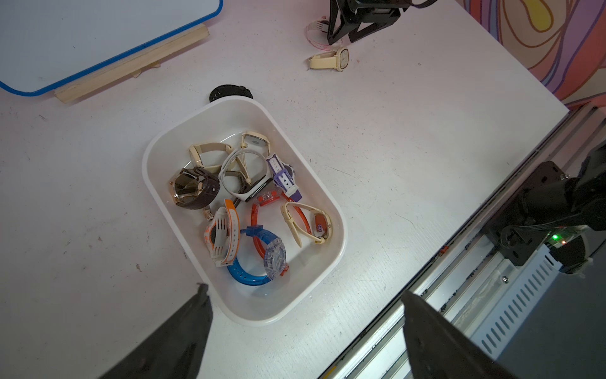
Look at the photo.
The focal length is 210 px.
> Along the gripper's pointing direction, how far is the fingertip plane from the cream-strapped watch at pixel <335, 59>, in metres? No need to be exact. Use a full sentence.
The along-axis distance from the fingertips to the cream-strapped watch at pixel <335, 59> works out to 0.36 metres.
> Left or right: which way must the jaws travel to line up with the cream-strapped watch at pixel <335, 59>? Use a full sentence.
To bring the tool in line with the cream-strapped watch at pixel <335, 59>, nudge it right.
